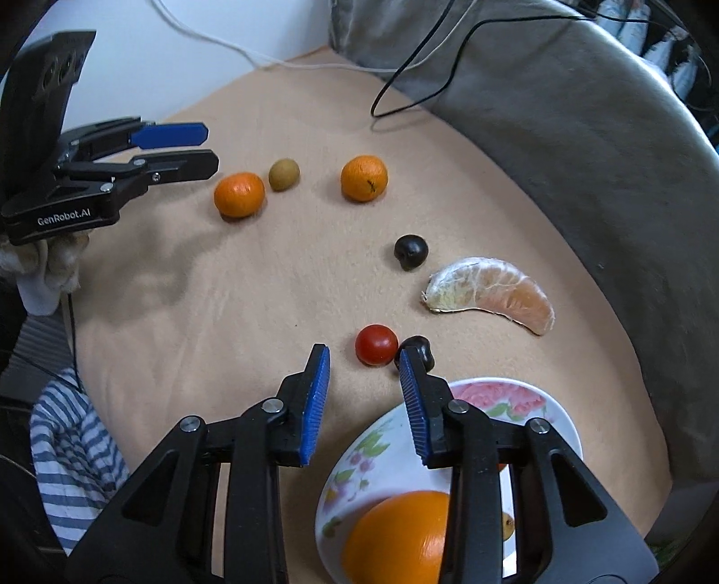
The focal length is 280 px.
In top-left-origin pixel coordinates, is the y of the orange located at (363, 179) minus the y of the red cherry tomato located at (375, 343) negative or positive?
Negative.
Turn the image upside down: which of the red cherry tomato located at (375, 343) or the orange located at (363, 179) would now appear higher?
The red cherry tomato.
